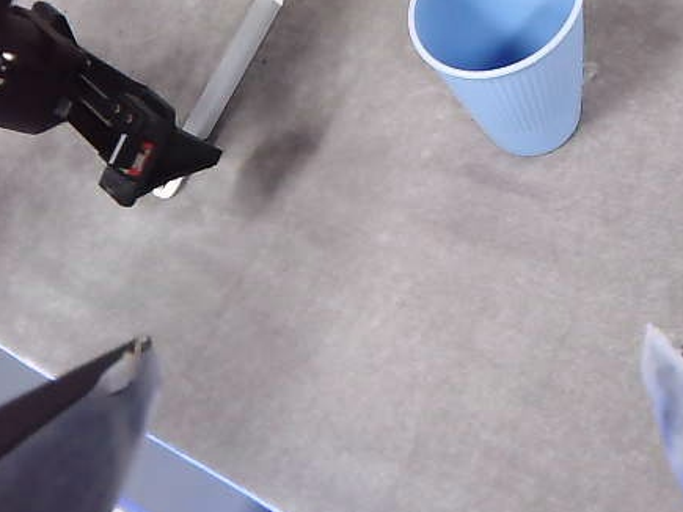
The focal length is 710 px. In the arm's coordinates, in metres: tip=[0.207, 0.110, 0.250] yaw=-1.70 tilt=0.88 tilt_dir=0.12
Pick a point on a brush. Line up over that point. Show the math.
Brush: at (252, 41)
Where the gripper would land: (546, 497)
Error right in the image: about -0.180 m
Error up in the image: about 0.305 m
Image right, in the arm's axes = (cos(yaw), sin(yaw)) = (cos(-1.70), sin(-1.70)) = (-0.129, -0.992)
Image up, in the arm's axes = (-sin(yaw), cos(yaw)) = (0.992, -0.129)
Move = error right * image right + error up * image up = -0.180 * (-0.129, -0.992) + 0.305 * (0.992, -0.129) = (0.326, 0.139) m
Target = tip + move = (0.207, 0.110) + (0.326, 0.139) = (0.533, 0.249) m
Length of the move = sqrt(0.326^2 + 0.139^2) = 0.354 m
Lined up before moving (within 0.02 m)? 0.354 >= 0.02, so no
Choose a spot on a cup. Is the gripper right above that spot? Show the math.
Cup: at (506, 41)
Where the gripper would land: (546, 497)
Error right in the image: about 0.003 m
Error up in the image: about 0.235 m
Image right, in the arm's axes = (cos(yaw), sin(yaw)) = (cos(-1.70), sin(-1.70)) = (-0.129, -0.992)
Image up, in the arm's axes = (-sin(yaw), cos(yaw)) = (0.992, -0.129)
Move = error right * image right + error up * image up = 0.003 * (-0.129, -0.992) + 0.235 * (0.992, -0.129) = (0.233, -0.033) m
Target = tip + move = (0.207, 0.110) + (0.233, -0.033) = (0.440, 0.077) m
Length of the move = sqrt(0.233^2 + (-0.033)^2) = 0.235 m
Lined up (within 0.02 m)? 0.235 >= 0.02, so no
